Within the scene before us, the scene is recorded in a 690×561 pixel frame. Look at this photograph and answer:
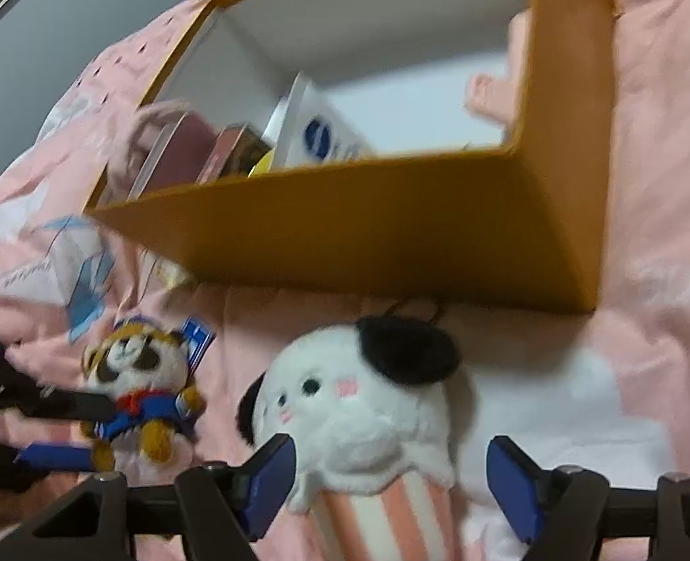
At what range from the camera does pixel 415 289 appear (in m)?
0.216

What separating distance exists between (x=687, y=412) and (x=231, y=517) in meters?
0.136

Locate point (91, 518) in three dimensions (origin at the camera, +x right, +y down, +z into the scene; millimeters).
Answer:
(-47, 41, 73)

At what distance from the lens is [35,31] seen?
115.8 cm

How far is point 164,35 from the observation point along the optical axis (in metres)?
0.565

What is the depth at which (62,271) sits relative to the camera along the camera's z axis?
352mm

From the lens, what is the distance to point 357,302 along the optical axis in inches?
9.70

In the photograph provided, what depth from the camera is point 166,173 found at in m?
0.284

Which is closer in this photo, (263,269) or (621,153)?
(621,153)

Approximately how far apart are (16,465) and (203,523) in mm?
237

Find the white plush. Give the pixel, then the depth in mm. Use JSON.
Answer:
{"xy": [361, 419], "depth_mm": 137}

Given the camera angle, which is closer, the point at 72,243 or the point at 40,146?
the point at 72,243

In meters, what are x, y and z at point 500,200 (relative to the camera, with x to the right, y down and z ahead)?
(0.044, -0.023, 0.135)

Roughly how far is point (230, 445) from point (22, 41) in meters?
1.541

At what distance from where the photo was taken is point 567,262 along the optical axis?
0.485 ft

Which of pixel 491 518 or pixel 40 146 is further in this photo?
pixel 40 146

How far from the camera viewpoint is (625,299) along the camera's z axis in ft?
0.504

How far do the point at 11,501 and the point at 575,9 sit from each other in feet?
1.296
